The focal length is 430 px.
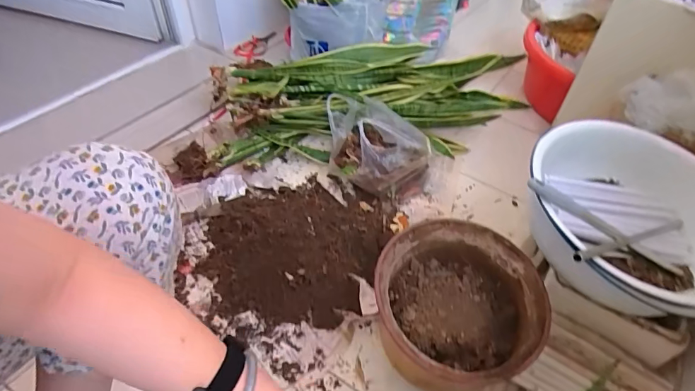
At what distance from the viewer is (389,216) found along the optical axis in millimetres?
956

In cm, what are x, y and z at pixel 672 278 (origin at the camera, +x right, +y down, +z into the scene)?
(51.9, 13.2, 64.7)

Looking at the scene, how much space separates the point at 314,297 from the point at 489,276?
319 millimetres

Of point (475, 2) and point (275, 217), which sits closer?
point (275, 217)

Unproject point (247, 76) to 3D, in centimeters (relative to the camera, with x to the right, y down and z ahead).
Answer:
(-24.8, -29.8, 109.6)

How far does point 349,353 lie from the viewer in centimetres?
74.4

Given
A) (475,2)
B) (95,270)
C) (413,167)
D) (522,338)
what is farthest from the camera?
(475,2)

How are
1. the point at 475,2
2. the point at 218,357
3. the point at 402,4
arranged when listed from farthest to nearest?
the point at 475,2 > the point at 402,4 > the point at 218,357

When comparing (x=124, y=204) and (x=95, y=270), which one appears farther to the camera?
(x=124, y=204)

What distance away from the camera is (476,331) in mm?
659

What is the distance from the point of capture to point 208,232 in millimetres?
915

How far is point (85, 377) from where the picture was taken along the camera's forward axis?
1.727 feet

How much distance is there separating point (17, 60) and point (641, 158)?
1.908 metres

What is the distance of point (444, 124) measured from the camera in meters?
1.143

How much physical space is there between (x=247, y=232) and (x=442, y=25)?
0.967 m

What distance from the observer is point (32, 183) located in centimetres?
39.4

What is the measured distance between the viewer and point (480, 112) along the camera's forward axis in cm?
111.5

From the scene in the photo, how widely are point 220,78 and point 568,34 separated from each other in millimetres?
1039

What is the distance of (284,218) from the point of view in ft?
2.842

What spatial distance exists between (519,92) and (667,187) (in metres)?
0.795

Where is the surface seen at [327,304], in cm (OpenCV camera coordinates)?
(-3.6, 20.3, 79.4)

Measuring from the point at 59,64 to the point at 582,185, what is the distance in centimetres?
168.5

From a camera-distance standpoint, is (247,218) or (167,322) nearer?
(167,322)
